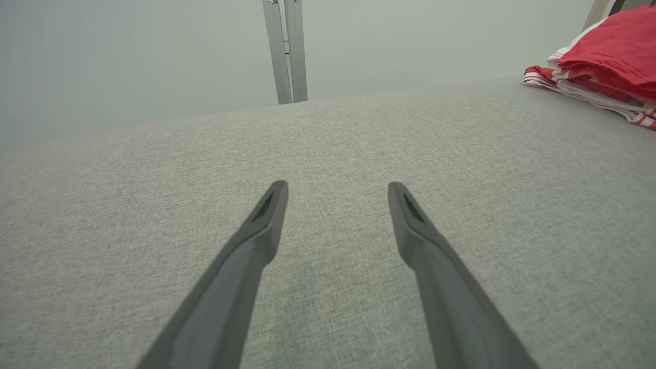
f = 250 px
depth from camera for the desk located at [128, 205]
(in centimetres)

17.2

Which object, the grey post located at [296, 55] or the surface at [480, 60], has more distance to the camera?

surface at [480, 60]

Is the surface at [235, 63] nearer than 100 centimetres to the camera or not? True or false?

true

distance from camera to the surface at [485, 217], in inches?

6.2

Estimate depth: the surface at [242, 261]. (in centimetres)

6.8

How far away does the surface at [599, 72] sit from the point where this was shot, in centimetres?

29.2

